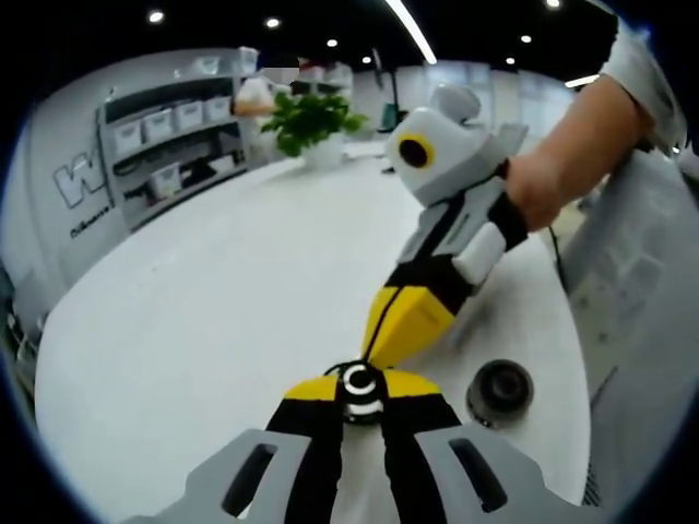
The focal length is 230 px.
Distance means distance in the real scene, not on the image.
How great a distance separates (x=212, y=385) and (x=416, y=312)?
157 mm

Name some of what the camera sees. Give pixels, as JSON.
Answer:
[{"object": "thin black rubber ring", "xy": [360, 368]}]

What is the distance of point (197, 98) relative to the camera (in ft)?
5.076

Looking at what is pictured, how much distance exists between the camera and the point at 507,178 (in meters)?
0.132

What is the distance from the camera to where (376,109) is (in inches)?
148.19

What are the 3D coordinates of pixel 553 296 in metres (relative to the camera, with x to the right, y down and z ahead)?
(0.198, 0.028, 0.171)

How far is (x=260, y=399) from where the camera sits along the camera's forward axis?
12.9 cm

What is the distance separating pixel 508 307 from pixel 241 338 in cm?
23.3

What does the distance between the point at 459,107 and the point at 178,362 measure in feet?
1.000

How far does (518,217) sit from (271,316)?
214 millimetres

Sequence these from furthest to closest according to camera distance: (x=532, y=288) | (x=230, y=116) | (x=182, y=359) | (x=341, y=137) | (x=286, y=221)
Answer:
(x=230, y=116) → (x=341, y=137) → (x=286, y=221) → (x=532, y=288) → (x=182, y=359)

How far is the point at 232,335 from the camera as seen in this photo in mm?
179

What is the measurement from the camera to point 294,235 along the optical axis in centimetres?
33.0

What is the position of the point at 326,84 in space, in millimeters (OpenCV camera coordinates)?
(-491, -2972, 2867)

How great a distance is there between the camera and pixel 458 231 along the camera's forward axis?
0.121 m

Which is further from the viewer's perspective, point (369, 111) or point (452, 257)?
point (369, 111)

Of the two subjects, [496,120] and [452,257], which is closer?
[452,257]

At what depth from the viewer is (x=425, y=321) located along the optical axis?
0.109 m
